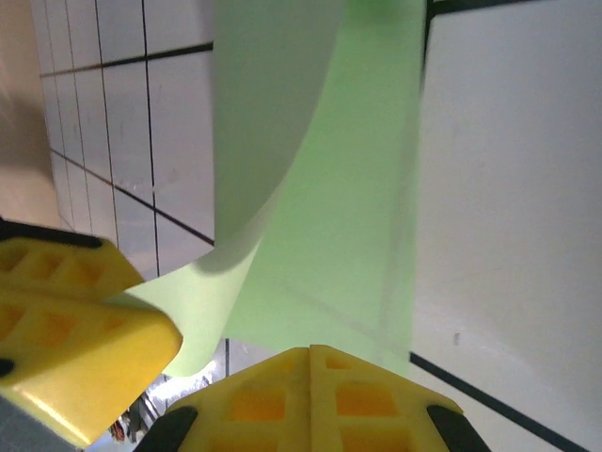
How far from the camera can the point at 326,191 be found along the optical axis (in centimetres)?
13.5

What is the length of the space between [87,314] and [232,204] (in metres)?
0.098

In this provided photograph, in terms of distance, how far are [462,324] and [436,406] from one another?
47 millimetres

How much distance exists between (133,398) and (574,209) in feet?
0.394

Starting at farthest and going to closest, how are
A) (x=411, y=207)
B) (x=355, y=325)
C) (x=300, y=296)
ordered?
1. (x=300, y=296)
2. (x=355, y=325)
3. (x=411, y=207)

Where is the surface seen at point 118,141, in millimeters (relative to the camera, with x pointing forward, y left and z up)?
(306, 152, 73)

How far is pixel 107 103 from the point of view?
311mm

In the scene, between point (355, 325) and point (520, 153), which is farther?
point (355, 325)

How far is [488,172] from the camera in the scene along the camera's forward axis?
92 millimetres

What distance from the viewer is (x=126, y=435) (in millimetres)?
420

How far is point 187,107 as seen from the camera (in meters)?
0.205

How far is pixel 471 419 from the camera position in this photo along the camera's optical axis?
10.6 cm

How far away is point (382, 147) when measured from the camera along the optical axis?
0.114 metres

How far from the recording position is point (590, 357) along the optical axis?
0.082 metres

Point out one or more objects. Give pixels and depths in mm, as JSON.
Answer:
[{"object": "sheet", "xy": [348, 235], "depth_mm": 131}]

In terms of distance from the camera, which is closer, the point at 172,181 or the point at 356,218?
the point at 356,218

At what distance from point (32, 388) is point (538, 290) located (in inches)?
4.70

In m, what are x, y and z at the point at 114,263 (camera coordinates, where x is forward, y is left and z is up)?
(0.113, 0.057, -0.010)
